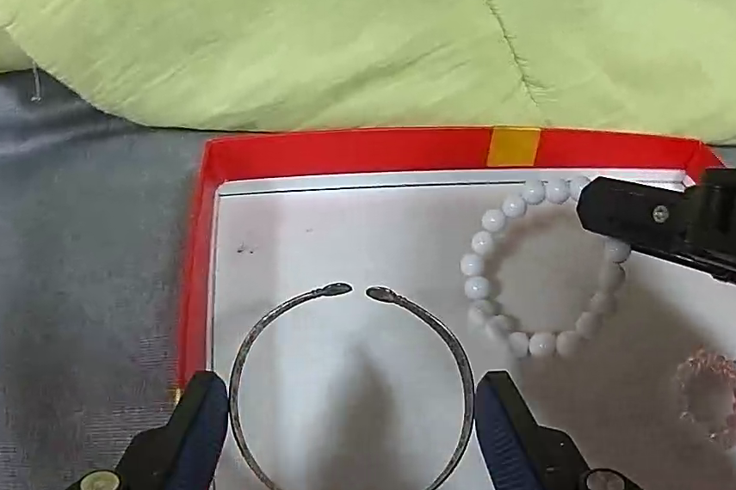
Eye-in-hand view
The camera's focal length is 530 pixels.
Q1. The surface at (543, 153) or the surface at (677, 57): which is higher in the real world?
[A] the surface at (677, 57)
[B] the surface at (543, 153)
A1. A

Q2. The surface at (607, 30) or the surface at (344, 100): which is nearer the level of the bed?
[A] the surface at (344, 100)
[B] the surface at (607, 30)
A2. A

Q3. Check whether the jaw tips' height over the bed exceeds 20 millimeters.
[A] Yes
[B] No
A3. A

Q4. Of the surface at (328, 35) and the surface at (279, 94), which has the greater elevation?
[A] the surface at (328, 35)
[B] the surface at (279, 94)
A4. A

